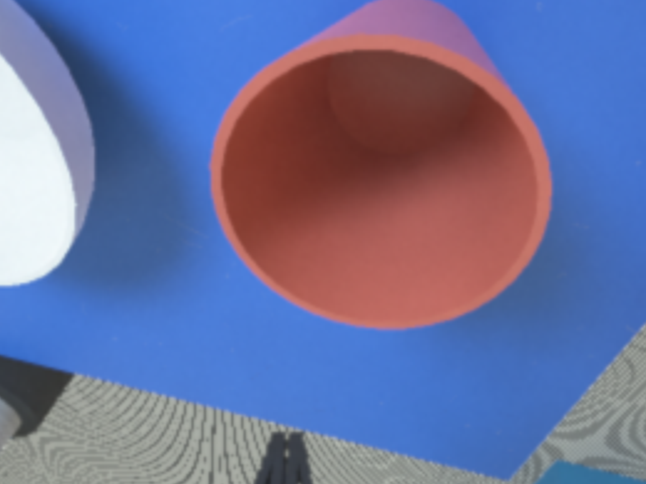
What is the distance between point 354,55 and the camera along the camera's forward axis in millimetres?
200

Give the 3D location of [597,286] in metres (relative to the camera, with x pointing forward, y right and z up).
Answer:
(0.244, 0.133, -0.022)

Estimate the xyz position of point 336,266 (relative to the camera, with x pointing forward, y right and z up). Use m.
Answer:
(0.175, 0.005, -0.009)

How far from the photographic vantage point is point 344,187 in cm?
20.0

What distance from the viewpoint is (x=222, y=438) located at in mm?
2199

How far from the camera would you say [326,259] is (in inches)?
6.90

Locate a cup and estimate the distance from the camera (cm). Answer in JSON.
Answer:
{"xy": [383, 170], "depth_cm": 21.3}

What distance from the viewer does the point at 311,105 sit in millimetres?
195

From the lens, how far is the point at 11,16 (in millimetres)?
178

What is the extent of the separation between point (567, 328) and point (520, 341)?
0.081 feet

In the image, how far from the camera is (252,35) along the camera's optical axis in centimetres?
20.7

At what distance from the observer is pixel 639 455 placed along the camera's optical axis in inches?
67.89
